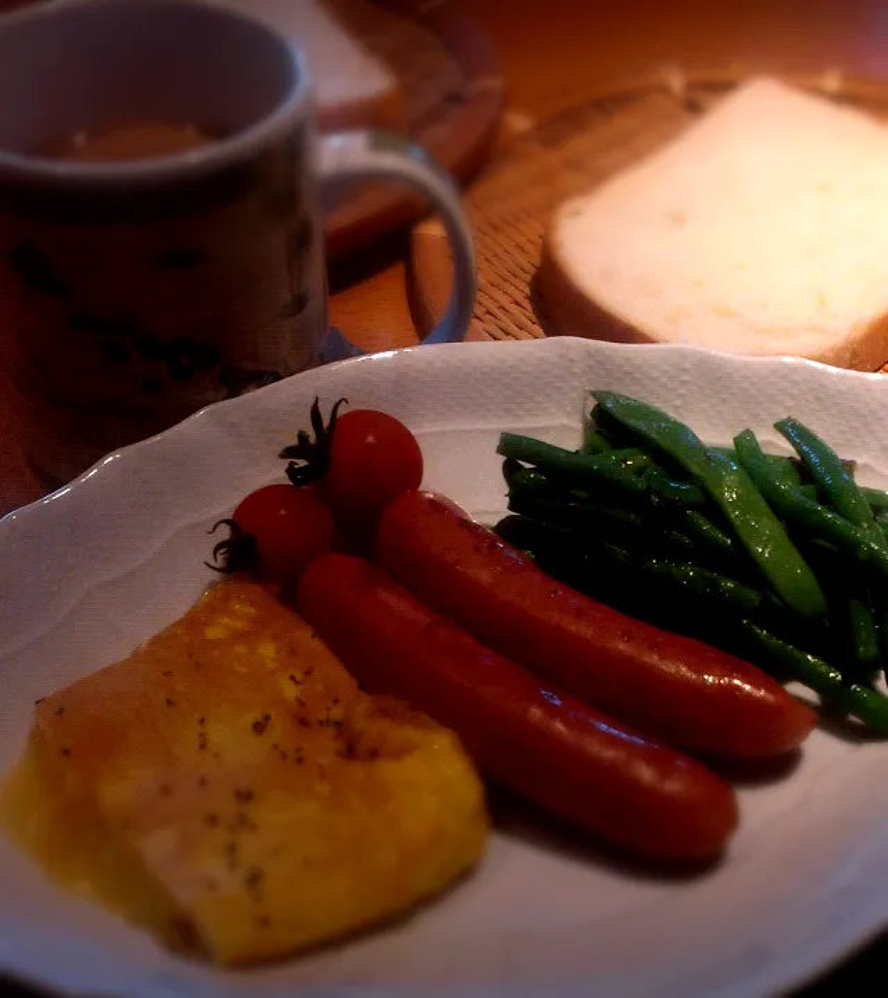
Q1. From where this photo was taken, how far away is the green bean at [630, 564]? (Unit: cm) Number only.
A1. 34.7

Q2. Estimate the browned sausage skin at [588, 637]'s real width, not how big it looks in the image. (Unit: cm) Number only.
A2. 2.0

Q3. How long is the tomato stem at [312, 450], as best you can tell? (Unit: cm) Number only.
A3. 2.3

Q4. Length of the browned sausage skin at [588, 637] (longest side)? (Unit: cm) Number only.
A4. 10.3

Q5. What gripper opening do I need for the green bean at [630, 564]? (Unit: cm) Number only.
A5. 0.9

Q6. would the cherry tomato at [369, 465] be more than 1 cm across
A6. yep

